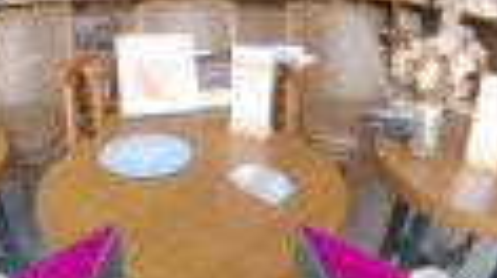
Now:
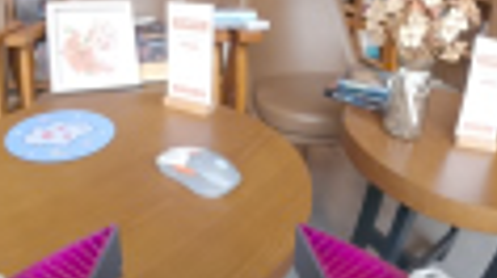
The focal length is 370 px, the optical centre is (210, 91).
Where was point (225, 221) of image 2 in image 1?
[283, 219]
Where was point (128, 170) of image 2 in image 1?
[207, 183]
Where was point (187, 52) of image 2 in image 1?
[249, 88]
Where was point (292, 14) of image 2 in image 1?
[333, 46]
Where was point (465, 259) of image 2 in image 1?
[480, 265]
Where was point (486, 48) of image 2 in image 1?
[491, 83]
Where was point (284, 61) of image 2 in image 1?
[326, 88]
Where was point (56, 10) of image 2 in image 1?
[125, 43]
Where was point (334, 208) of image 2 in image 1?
[368, 221]
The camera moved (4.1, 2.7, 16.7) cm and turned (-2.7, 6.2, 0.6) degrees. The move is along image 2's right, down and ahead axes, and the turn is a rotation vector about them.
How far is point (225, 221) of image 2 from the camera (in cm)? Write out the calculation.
Same point in image 1: (283, 219)
Lens distortion: too large to triangulate
Depth ~ 42.7 cm
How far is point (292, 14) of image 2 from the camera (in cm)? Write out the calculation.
Same point in image 1: (333, 46)
Lens distortion: too large to triangulate
Depth ~ 136.8 cm
